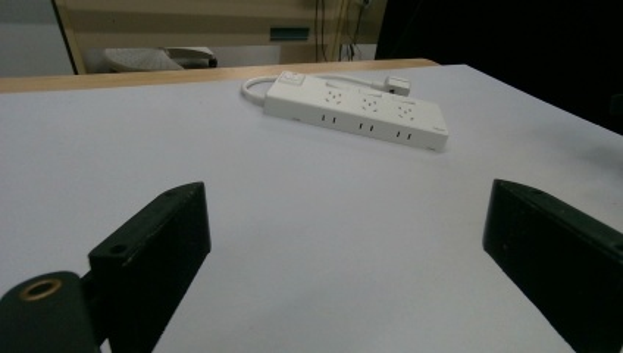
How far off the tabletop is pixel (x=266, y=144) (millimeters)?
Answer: About 0 millimeters
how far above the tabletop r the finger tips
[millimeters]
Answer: About 109 millimeters
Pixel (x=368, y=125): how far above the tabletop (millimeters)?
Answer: About 15 millimeters
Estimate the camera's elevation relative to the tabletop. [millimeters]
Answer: About 183 millimeters
